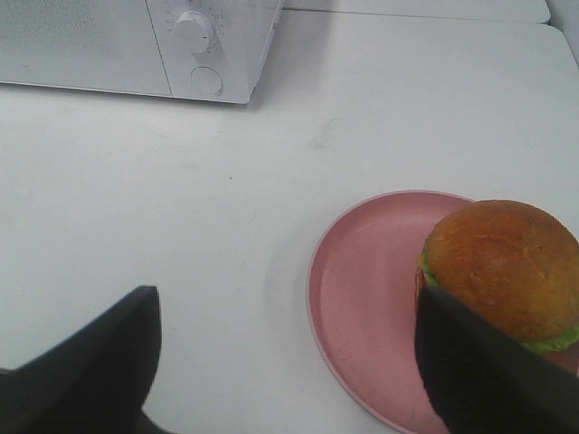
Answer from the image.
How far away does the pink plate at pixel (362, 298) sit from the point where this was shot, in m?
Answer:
Approximately 0.36 m.
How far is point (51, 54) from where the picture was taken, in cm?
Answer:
Approximately 51 cm.
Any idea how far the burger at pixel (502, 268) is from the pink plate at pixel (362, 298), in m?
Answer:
Approximately 0.12 m.
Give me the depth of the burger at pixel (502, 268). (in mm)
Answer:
Approximately 272 mm.
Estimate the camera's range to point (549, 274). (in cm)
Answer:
Approximately 26 cm.
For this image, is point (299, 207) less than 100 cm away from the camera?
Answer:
Yes.
